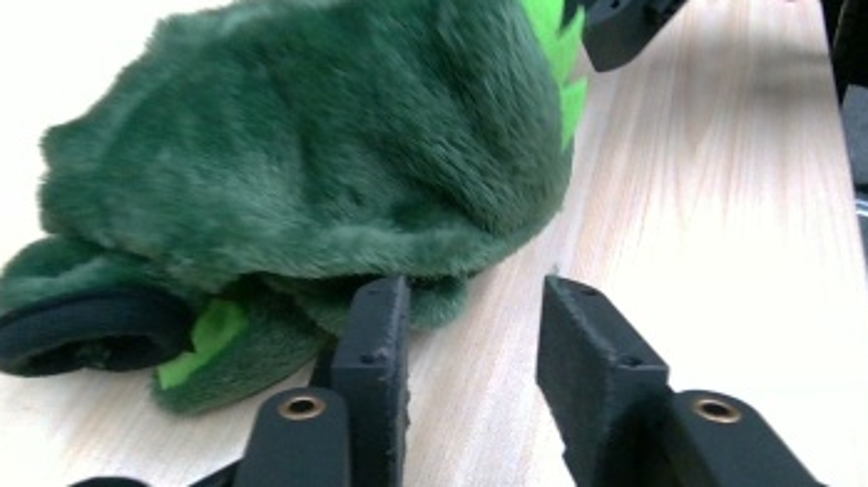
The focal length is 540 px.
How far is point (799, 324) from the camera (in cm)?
18.6
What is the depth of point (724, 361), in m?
0.175
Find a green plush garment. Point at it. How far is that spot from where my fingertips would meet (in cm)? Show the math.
Where the fingertips would meet: at (474, 324), depth ≈ 11.4 cm
Green plush garment: at (319, 150), depth ≈ 13.3 cm
Ahead = object depth - fingertip depth = 13.3 - 11.4 = 1.9 cm
Right of the fingertips ≈ -3.6 cm
Down from the fingertips ≈ -4.2 cm
Straight-line distance = sqrt(ahead^2 + right^2 + down^2) = sqrt(1.9^2 + (-3.6)^2 + (-4.2)^2) = 5.8 cm
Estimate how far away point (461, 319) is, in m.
0.178
